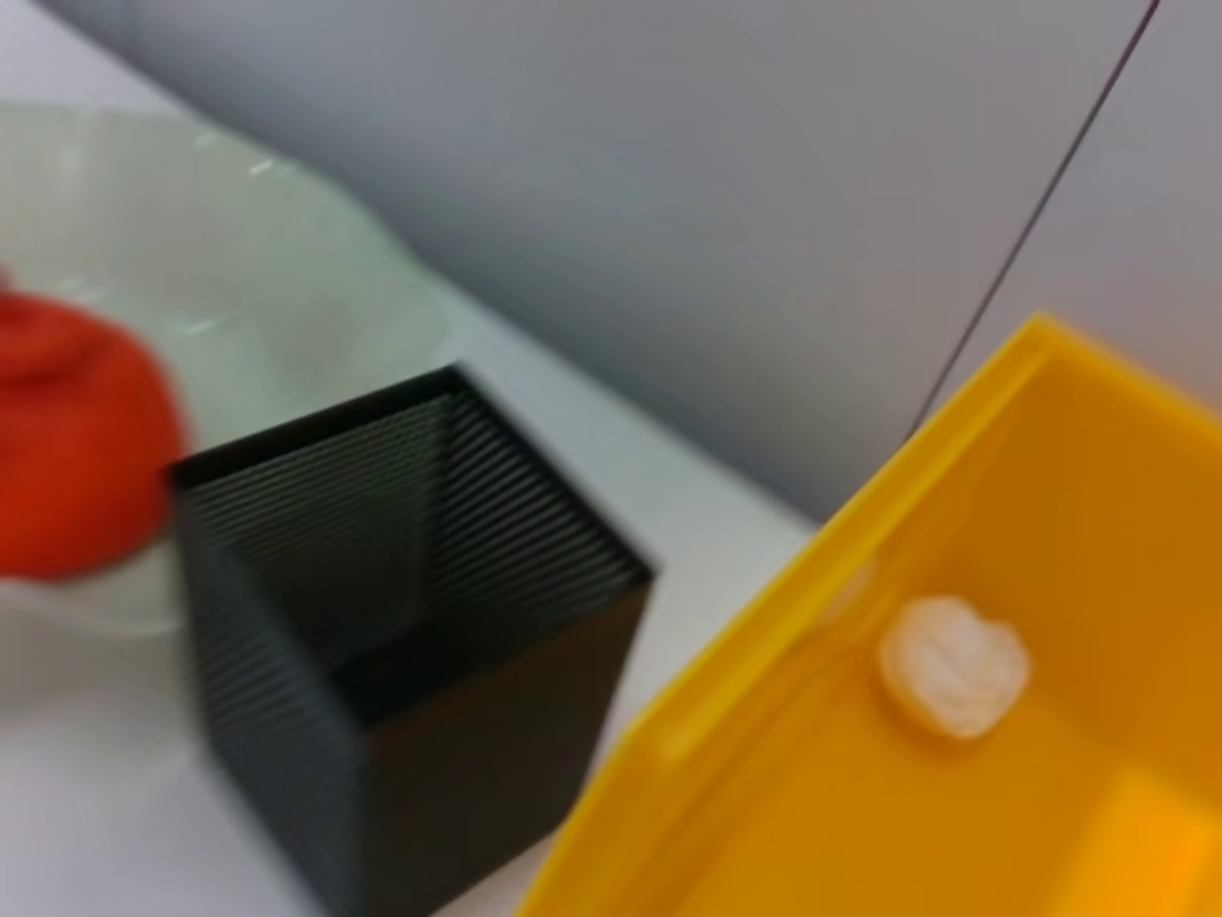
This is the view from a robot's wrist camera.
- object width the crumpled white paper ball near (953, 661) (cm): 4.2
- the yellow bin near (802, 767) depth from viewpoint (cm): 32.8
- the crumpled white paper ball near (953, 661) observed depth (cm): 34.4
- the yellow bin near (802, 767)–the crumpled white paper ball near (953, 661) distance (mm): 56
